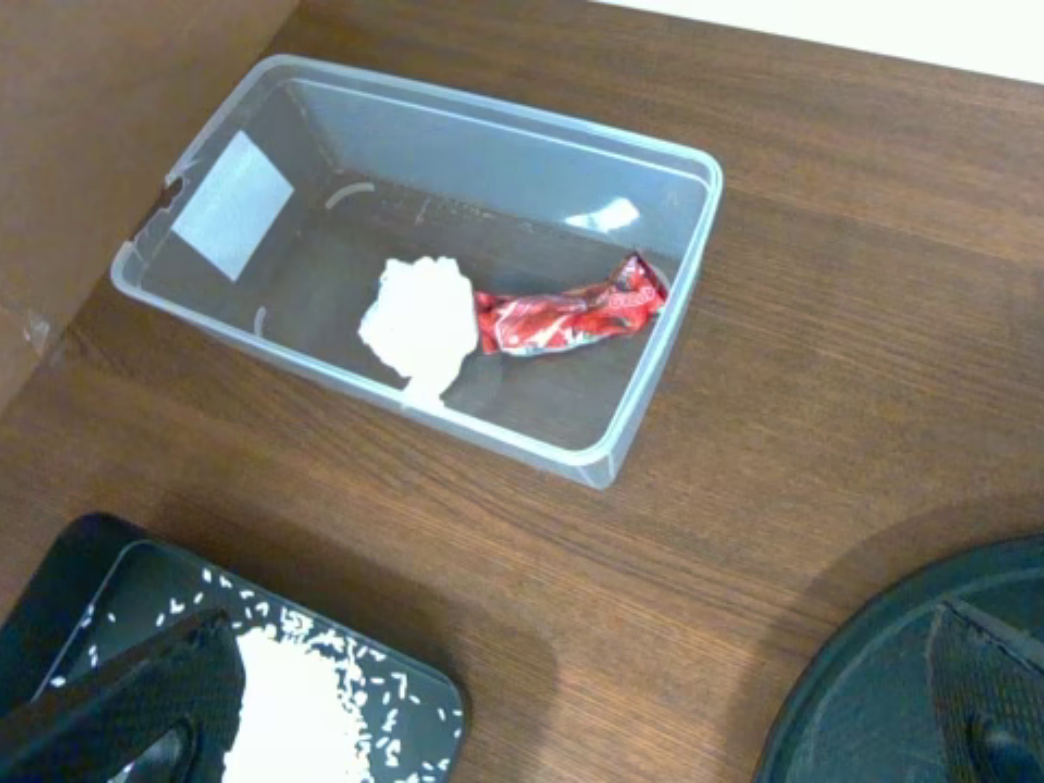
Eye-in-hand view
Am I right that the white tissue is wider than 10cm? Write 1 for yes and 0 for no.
0
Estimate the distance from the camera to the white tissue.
Somewhere near 44.4cm.
